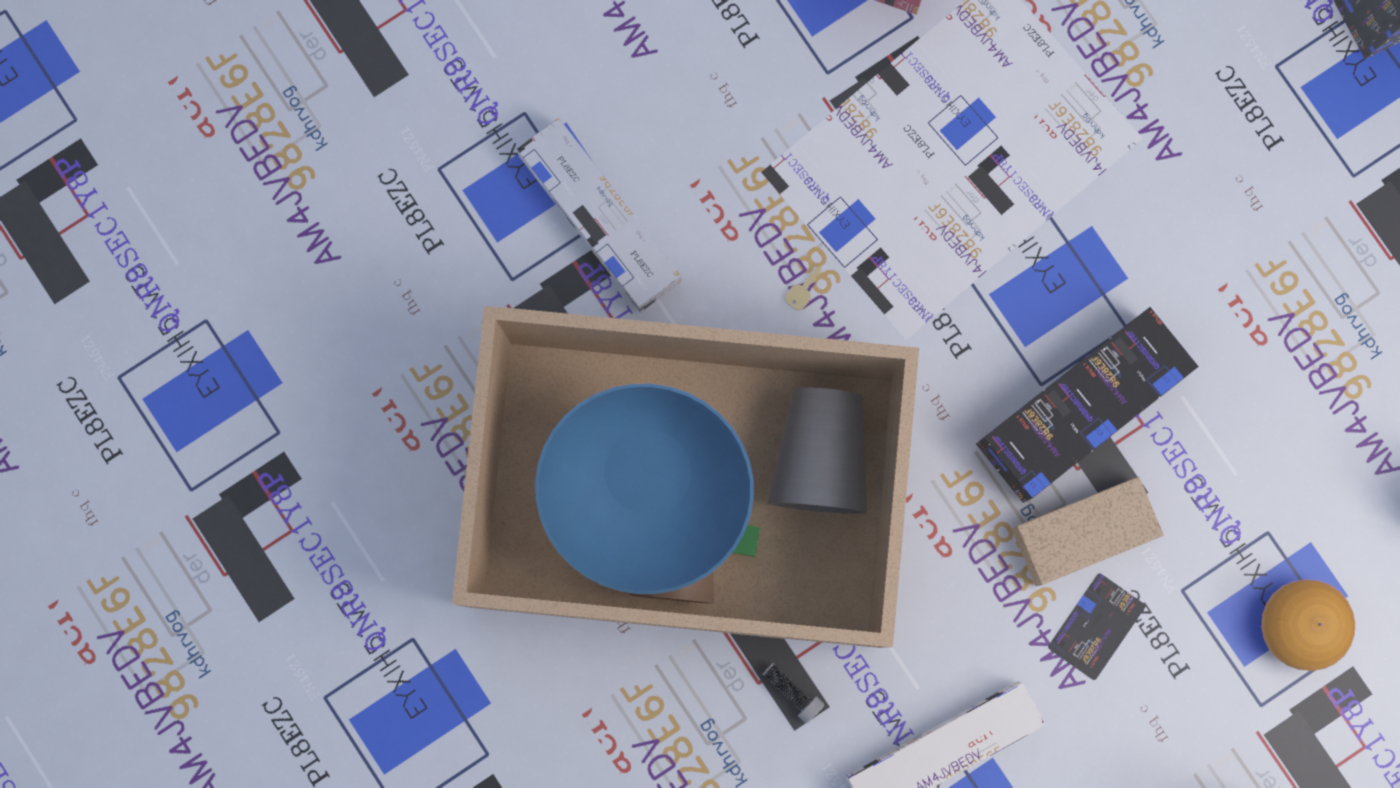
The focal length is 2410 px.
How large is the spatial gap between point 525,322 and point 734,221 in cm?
27.7

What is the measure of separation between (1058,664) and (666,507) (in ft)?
1.30

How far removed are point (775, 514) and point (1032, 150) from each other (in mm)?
423

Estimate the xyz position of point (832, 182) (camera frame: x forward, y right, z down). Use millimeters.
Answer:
(2283, 125, -200)

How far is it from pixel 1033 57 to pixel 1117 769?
67.3cm

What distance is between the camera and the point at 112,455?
7.406 feet

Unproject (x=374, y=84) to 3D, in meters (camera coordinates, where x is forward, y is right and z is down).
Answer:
(2.294, -0.309, -0.294)

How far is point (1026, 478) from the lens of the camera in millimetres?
2185

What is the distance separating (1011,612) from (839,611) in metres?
0.16

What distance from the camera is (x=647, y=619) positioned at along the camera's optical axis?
207.0 centimetres

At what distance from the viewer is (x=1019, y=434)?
7.183 feet

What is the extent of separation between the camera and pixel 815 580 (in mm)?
2240

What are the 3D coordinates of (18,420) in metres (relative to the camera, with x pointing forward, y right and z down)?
(2.261, -0.639, 0.025)

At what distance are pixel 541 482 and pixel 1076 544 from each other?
1.618ft

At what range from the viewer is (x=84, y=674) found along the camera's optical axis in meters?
2.24

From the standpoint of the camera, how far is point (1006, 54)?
2.29 metres

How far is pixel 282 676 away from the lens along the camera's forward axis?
7.332 feet

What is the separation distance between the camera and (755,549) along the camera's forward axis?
2228mm
